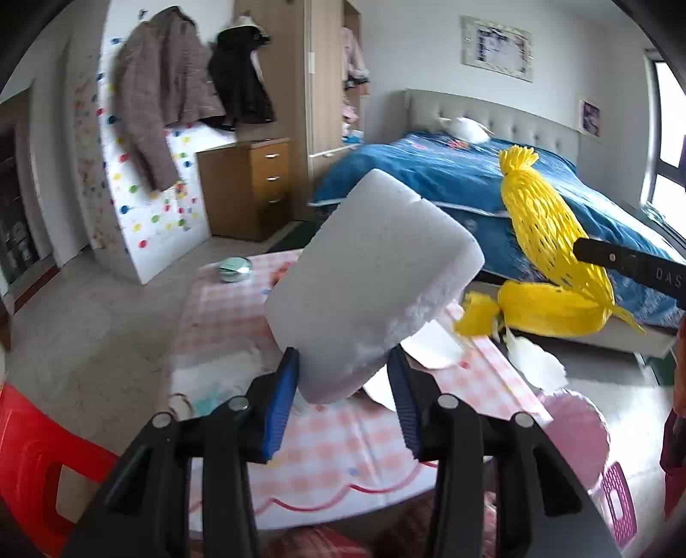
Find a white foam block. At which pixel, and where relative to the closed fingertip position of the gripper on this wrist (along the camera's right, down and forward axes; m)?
[373,283], offset (0.014, -0.037, -0.015)

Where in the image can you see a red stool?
(39,468)

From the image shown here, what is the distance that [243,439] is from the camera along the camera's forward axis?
0.063 metres

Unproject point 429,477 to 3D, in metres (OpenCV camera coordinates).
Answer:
(0.083, 0.177, 0.193)

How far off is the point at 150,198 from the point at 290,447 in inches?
57.68

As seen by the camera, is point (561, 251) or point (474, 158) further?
point (474, 158)

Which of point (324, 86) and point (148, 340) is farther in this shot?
point (324, 86)

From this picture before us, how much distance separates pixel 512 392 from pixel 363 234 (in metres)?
0.288

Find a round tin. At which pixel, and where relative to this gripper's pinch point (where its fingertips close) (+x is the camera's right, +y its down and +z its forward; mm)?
(235, 269), offset (-193, -71, 319)

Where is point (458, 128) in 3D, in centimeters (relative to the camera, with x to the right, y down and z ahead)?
(91.7, -127.4, 165.7)

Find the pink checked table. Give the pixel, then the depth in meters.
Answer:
[326,442], 0.228 meters

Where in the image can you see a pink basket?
(600,468)

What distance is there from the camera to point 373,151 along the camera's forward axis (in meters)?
0.626

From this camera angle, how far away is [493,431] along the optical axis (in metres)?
0.064

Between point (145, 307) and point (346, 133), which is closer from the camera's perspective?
point (145, 307)

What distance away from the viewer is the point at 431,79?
6.000 ft

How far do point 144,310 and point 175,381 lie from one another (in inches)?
42.33

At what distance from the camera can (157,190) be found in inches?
44.15

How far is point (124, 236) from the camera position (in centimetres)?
100.7

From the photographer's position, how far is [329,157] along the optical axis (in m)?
1.754

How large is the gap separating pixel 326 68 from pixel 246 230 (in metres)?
1.269

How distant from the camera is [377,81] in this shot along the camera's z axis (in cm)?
199.9

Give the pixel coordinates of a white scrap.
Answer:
(536, 356)
